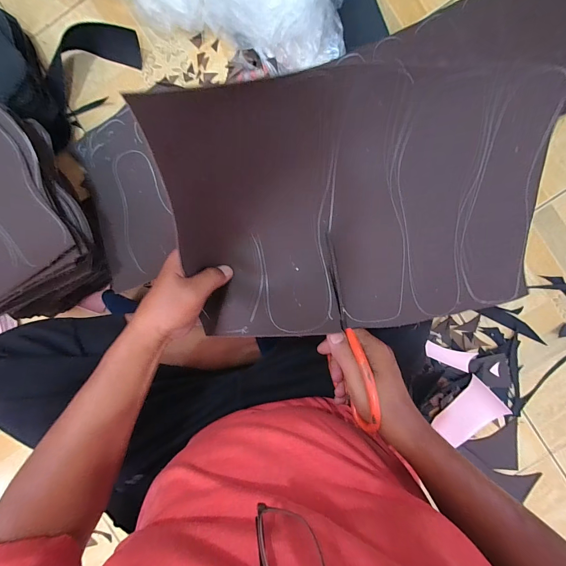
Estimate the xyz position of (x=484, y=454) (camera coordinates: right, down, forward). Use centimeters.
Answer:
(37.1, 31.4, 53.3)

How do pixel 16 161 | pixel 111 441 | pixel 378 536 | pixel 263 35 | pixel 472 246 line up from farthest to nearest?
pixel 263 35
pixel 16 161
pixel 472 246
pixel 111 441
pixel 378 536

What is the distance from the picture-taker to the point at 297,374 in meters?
0.400

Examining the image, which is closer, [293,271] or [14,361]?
[293,271]

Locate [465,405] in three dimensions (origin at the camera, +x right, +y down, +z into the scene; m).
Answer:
(0.329, 0.220, 0.522)

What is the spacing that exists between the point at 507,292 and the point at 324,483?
32.2 centimetres

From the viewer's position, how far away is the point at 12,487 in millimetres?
260

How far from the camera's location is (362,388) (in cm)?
27.4

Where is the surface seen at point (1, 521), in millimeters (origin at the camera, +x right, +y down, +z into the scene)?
(-237, 201, 247)

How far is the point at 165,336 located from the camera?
29.9cm

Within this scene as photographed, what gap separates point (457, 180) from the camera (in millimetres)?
322

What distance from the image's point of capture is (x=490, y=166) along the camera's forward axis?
0.316 metres

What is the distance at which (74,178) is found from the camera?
54.1 cm

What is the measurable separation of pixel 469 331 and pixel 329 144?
1.470 ft

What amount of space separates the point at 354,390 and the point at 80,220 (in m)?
0.457

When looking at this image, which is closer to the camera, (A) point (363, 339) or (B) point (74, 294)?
(A) point (363, 339)

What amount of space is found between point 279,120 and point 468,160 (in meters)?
0.213

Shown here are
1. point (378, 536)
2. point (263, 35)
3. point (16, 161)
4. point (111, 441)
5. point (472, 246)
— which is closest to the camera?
point (378, 536)

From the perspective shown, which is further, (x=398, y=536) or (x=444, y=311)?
(x=444, y=311)

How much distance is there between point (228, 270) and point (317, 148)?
0.158 m

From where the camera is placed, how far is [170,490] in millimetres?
277

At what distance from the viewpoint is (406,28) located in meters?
0.509

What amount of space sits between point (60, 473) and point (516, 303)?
0.694 m
